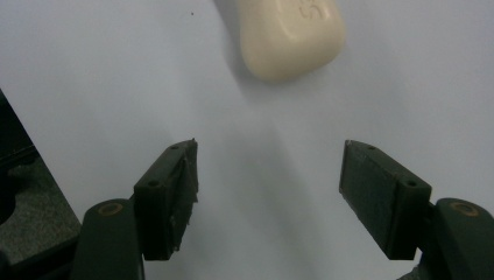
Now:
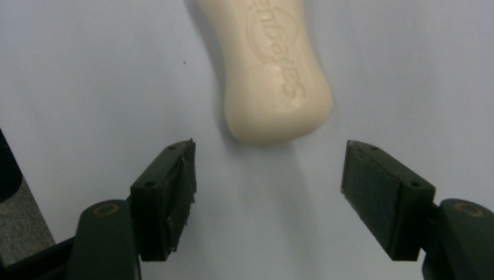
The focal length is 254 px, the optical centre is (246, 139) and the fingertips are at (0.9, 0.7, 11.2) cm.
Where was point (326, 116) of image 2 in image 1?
[342, 44]
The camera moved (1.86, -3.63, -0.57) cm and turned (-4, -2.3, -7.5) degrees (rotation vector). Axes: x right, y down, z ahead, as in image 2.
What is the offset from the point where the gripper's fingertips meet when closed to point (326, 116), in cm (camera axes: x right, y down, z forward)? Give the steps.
Same point in image 1: (342, 44)
Lens distortion: small
With the camera's turn undone = (342, 44) rotated by (4, 2.3, 7.5) degrees = (370, 36)
Shift in y = 36 - 116 = -80 px
Pixels from centre = 36 - 139 = -103 px
Depth = (focal length · move down - pixels from centre · move ahead) / shift = (254 · (-3.63) - (-103) · (-0.57)) / (-80) = (-922.02 - 58.71) / (-80) = -980.73 / (-80) = 12.3 cm
Right of the camera = (x - centre x) · depth / focal length = (326 - 246) · 12.3 / 254 = 3.9 cm
Down from the camera = (y - centre y) · depth / focal length = (116 - 139) · 12.3 / 254 = -1.1 cm
Offset = (right, down, depth) - fingertips = (3.9, -1.1, 12.3) - (0.9, 0.7, 11.2) = (3.0, -1.8, 1.1) cm
Is that point where the fingertips would close? no
